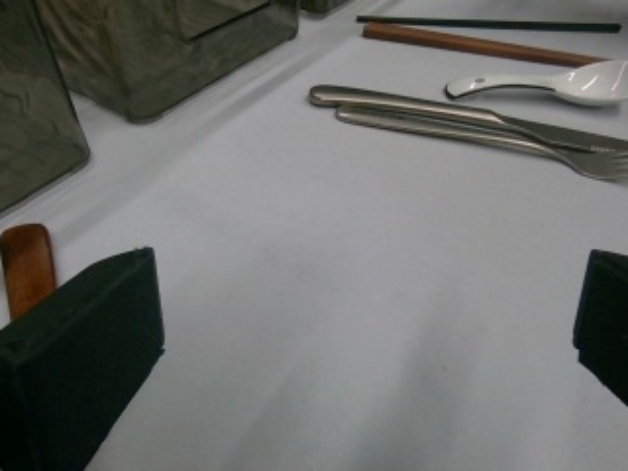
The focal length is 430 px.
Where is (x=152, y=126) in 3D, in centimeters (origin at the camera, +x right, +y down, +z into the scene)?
(-8.4, -5.7, 22.6)

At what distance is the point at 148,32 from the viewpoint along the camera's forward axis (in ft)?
0.661

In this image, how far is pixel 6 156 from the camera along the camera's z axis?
168 millimetres

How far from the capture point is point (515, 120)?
0.247 meters

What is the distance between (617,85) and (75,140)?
12.46 inches

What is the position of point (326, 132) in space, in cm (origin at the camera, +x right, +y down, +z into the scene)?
(0.7, -5.7, 23.5)

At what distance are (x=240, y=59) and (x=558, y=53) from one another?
23.9 cm

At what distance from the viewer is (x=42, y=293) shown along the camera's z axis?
0.150m

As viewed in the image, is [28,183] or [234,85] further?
[234,85]

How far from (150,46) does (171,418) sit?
0.552 feet

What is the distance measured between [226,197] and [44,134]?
77 mm

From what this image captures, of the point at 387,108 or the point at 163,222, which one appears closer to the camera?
the point at 163,222

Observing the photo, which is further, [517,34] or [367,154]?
[517,34]

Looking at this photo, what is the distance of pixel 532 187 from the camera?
217mm

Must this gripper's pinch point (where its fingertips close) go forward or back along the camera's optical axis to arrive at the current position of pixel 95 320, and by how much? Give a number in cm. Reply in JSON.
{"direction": "back", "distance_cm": 4.7}

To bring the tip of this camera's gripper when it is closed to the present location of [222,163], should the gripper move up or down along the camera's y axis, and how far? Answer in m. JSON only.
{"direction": "up", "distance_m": 0.043}

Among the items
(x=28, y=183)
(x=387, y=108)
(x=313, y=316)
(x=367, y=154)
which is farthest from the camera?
(x=387, y=108)

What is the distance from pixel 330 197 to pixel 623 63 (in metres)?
0.227

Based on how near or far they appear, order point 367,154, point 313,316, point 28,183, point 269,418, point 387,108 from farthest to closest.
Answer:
point 387,108, point 367,154, point 28,183, point 313,316, point 269,418

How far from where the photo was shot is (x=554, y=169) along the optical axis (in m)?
0.229

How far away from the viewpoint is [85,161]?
0.203 meters

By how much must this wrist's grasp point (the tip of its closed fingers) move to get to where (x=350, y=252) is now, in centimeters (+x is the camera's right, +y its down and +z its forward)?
(0.2, 0.0, 6.7)

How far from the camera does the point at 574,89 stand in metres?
0.267

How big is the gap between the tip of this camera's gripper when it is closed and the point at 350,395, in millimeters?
53

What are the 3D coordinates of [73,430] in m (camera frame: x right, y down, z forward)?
(-0.035, 0.028, 0.063)

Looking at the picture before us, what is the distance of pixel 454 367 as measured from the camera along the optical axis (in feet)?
0.489

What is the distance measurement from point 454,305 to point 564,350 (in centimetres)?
4.3
